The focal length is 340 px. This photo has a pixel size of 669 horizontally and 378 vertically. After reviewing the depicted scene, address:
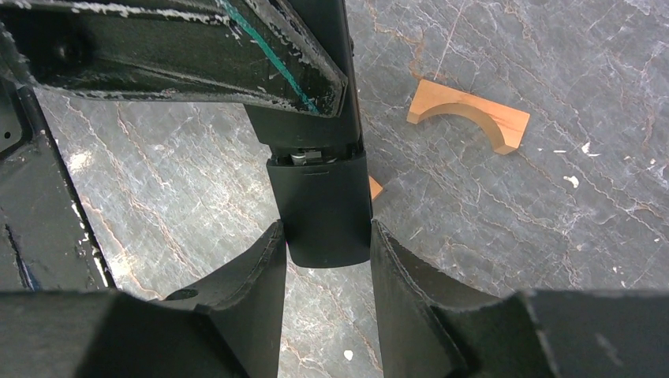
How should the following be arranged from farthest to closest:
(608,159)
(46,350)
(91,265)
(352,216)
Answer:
(91,265) > (608,159) > (352,216) > (46,350)

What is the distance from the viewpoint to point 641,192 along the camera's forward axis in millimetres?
231

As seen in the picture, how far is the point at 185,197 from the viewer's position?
10.95 inches

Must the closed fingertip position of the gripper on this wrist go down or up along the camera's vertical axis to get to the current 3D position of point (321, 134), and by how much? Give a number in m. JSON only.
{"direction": "up", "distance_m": 0.036}

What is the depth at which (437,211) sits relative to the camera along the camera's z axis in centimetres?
24.9

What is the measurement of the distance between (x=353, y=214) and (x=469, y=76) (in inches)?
6.86

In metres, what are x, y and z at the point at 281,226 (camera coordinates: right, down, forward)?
(-0.021, 0.015, 0.137)

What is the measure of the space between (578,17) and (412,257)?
25.7 cm

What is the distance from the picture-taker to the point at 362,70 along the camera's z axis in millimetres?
264

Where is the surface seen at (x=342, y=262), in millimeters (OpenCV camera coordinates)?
(5, 33, 155)

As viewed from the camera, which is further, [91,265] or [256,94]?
[91,265]

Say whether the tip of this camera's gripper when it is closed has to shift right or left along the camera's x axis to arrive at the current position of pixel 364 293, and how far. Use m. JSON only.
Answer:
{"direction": "right", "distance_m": 0.025}

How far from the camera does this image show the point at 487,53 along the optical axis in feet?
0.829

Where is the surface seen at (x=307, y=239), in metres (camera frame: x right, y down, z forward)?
(-0.011, 0.021, 0.147)

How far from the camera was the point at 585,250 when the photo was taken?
0.233 metres

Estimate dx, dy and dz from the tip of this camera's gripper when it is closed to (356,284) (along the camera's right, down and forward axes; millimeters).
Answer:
(19, 54, 104)

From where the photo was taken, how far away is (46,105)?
11.97 inches

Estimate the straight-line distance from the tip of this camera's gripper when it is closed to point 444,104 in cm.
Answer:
13.5

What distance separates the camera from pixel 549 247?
23.7 cm

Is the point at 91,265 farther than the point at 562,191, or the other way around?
the point at 91,265

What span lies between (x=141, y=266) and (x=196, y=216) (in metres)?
0.063

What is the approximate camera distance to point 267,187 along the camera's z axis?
269mm

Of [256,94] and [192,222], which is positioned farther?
[192,222]

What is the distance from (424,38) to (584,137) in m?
0.136

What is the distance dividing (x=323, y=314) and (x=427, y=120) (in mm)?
166

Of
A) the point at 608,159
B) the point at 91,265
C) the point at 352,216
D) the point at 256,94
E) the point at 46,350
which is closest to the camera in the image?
the point at 46,350

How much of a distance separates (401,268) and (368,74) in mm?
205
